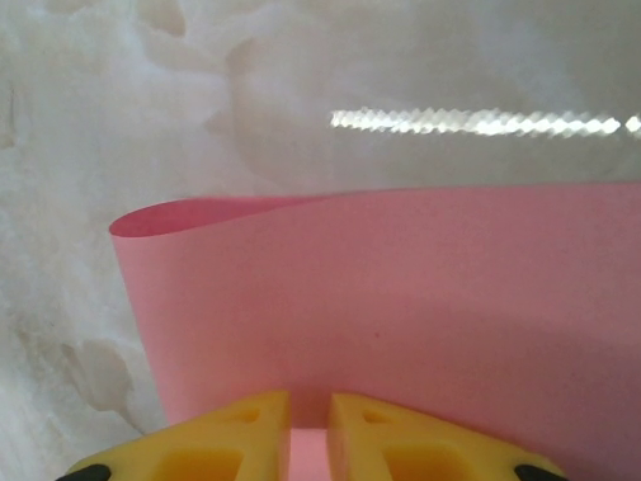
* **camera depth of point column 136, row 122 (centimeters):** 10.6
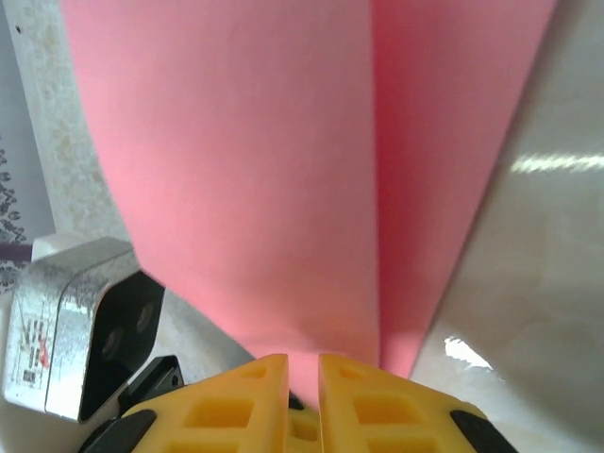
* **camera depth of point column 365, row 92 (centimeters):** 9.3
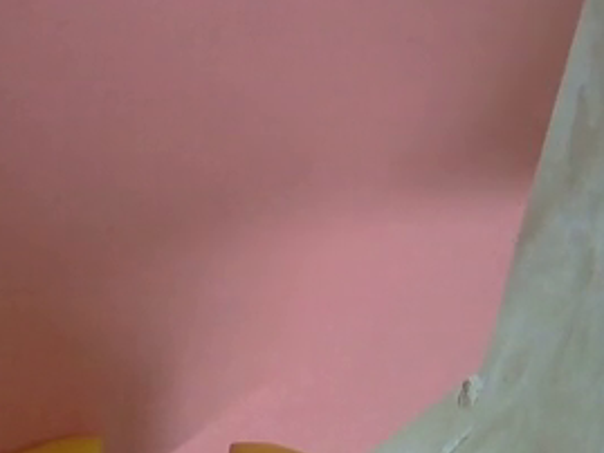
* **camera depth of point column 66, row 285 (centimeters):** 8.5
